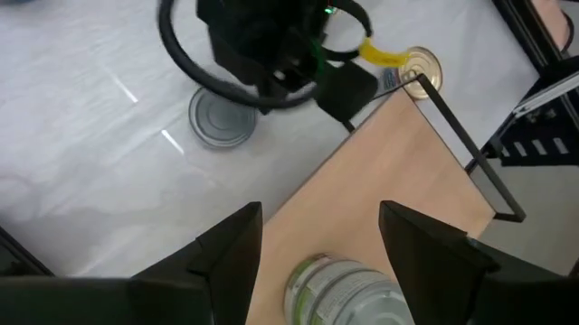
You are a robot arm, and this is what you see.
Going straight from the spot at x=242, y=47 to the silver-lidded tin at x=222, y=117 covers 172 millimetres.
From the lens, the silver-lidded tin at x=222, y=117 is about 370 millimetres away.
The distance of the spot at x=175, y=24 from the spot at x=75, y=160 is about 214 millimetres.
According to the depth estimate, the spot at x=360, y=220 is 293 millimetres from the camera.
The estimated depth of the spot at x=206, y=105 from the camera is 364 millimetres.
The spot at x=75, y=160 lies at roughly 346 millimetres from the camera.
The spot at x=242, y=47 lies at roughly 208 millimetres from the camera.
